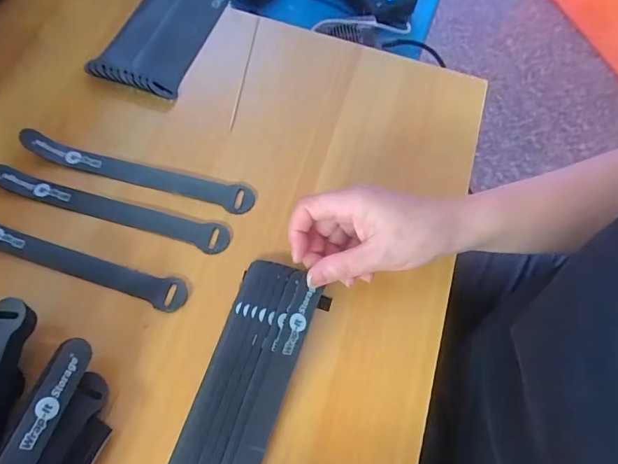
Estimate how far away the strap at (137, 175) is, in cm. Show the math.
Edges: (21, 142), (255, 203)
Real size: about 20.2 cm
Size in the image = sqrt((255 - 21)^2 + (203 - 142)^2) = 242 px
Focal length: about 440 px
Distance from the camera = focal length * real size / size in the image = 440 * 20.2 / 242 = 36.7 cm
